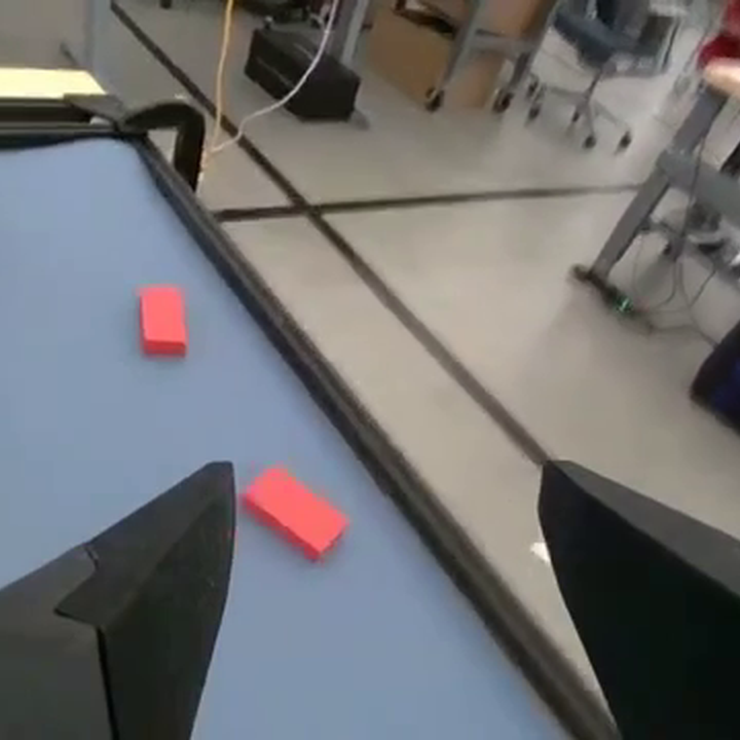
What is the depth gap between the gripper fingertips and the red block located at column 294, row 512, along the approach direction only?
~0.240 m.
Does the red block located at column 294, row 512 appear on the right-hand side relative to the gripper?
No.
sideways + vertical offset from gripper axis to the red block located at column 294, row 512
0.027 m to the left / 0.157 m down.
